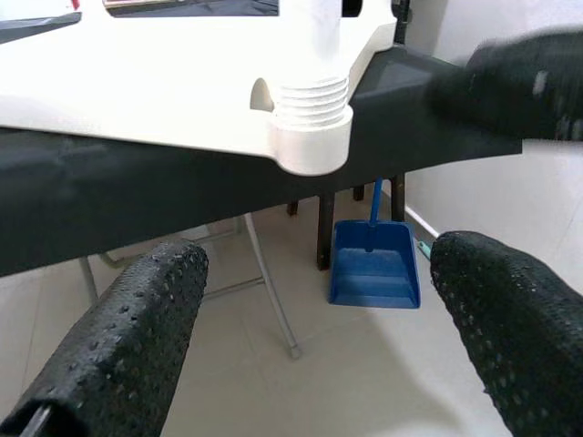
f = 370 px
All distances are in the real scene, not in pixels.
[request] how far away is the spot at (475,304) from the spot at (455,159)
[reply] about 43.3 cm
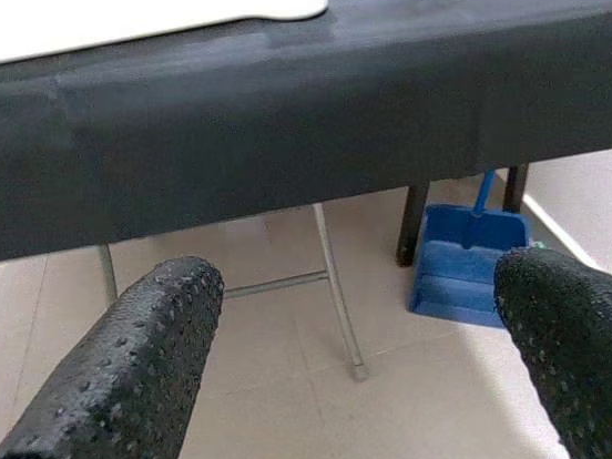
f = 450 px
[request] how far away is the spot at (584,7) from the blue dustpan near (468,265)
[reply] about 78.3 cm
